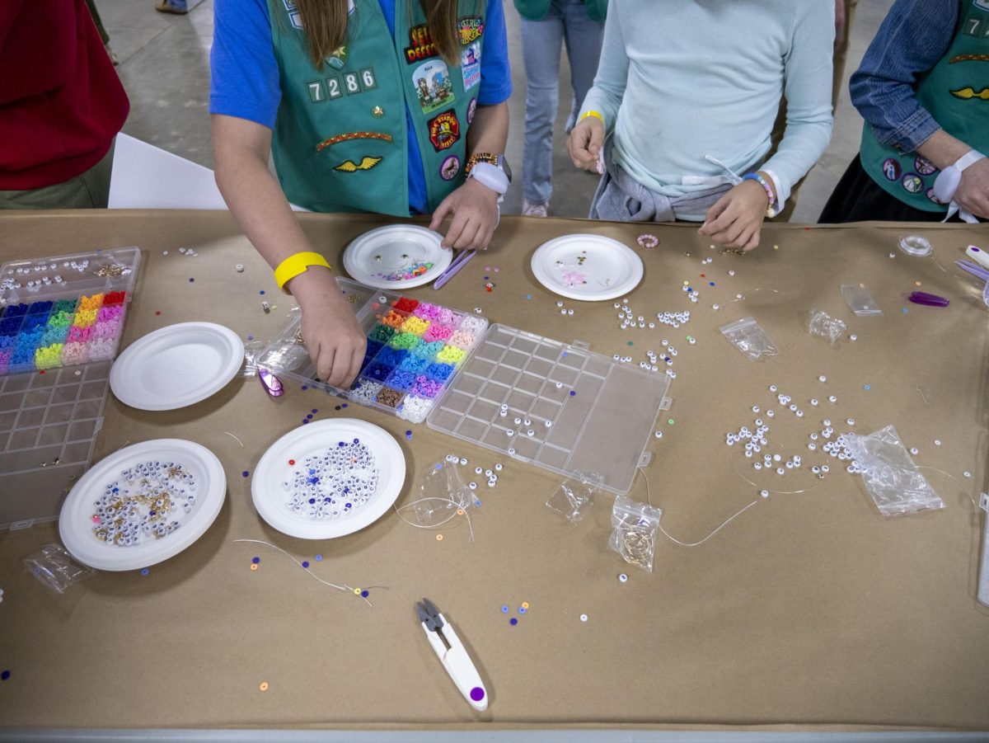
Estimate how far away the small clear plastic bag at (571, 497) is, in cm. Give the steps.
Edge pixels: (586, 480), (560, 515)
Physical span ~ 5.9 cm
Apparent span = sqrt((586 - 560)**2 + (515 - 480)**2) = 44 px
Focal length ~ 600 px
Depth = focal length * physical span / apparent span = 600 * 5.9 / 44 = 80.5 cm
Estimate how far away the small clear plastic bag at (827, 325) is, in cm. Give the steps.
Edge pixels: (808, 318), (845, 335)
Physical span ~ 6.9 cm
Apparent span = sqrt((845 - 808)**2 + (335 - 318)**2) = 41 px
Depth = focal length * physical span / apparent span = 600 * 6.9 / 41 = 101.0 cm
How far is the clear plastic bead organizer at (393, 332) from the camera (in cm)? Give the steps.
Edge pixels: (259, 364), (487, 322)
Physical span ~ 37.7 cm
Apparent span = sqrt((487 - 259)**2 + (364 - 322)**2) = 232 px
Depth = focal length * physical span / apparent span = 600 * 37.7 / 232 = 97.5 cm
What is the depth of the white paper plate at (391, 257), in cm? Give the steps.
Edge pixels: (342, 256), (453, 256)
Physical span ~ 21.5 cm
Apparent span = 453 - 342 = 111 px
Depth = focal length * physical span / apparent span = 600 * 21.5 / 111 = 116.2 cm
